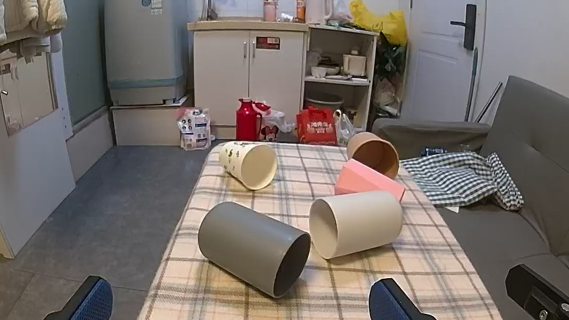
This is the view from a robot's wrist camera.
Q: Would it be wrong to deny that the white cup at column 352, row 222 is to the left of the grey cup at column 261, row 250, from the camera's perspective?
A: no
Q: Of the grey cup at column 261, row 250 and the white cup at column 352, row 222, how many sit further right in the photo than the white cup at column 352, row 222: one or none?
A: none
